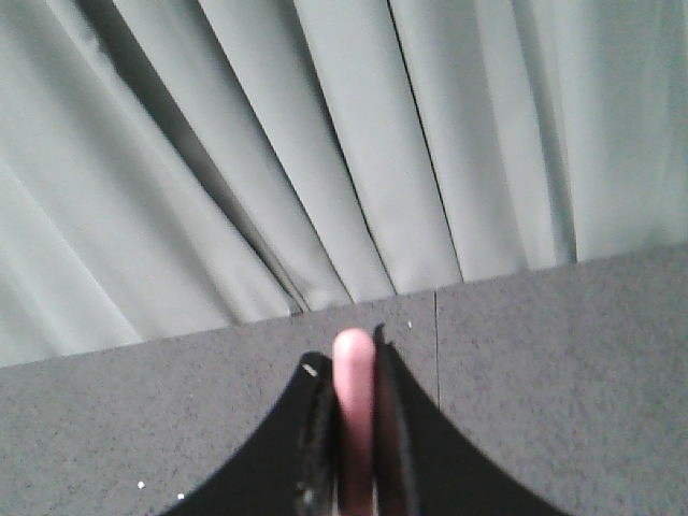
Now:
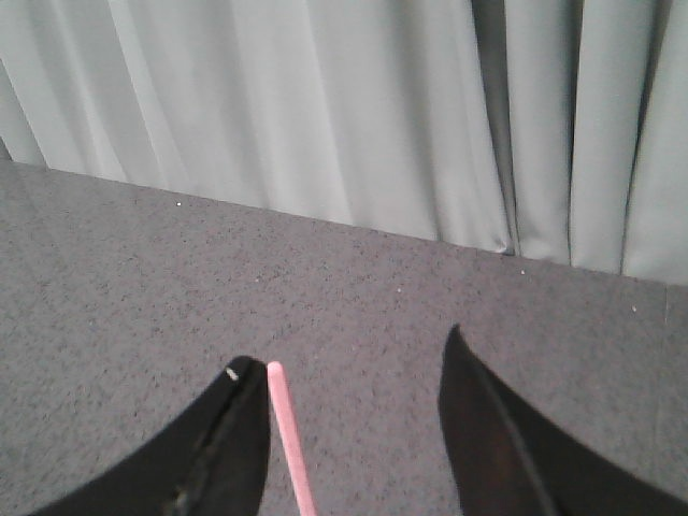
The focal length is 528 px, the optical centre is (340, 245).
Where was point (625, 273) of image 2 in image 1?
[399, 291]
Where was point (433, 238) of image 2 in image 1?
[227, 324]
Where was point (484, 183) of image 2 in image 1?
[238, 255]
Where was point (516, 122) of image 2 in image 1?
[234, 189]
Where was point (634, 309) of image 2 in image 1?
[410, 324]
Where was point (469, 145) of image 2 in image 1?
[207, 225]
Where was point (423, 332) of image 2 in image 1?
[215, 432]
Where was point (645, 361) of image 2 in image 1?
[424, 373]
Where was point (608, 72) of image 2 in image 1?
[285, 121]
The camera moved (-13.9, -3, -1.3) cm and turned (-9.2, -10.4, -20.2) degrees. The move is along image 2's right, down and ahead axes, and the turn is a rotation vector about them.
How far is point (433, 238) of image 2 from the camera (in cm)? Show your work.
In image 1: (227, 324)
Lens distortion: small
With the camera's turn undone = (227, 324) rotated by (9.2, 10.4, 20.2) degrees = (318, 213)
Parallax in x = 318 - 433 = -115 px
Pixels from centre = 318 - 340 = -22 px
Depth = (focal length · move right - pixels from centre · move ahead) / parallax = (528 · (-13.9) - (-22) · (-1.3)) / (-115) = (-7339.2 - 28.6) / (-115) = -7367.8 / (-115) = 64.1 cm
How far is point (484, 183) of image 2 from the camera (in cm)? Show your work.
In image 1: (238, 255)
Lens distortion: small
With the camera's turn undone = (238, 255) rotated by (9.2, 10.4, 20.2) degrees = (350, 153)
Parallax in x = 350 - 484 = -134 px
Pixels from centre = 350 - 340 = 10 px
Depth = (focal length · move right - pixels from centre · move ahead) / parallax = (528 · (-13.9) - 10 · (-1.3)) / (-134) = (-7339.2 - (-13)) / (-134) = -7326.2 / (-134) = 54.7 cm
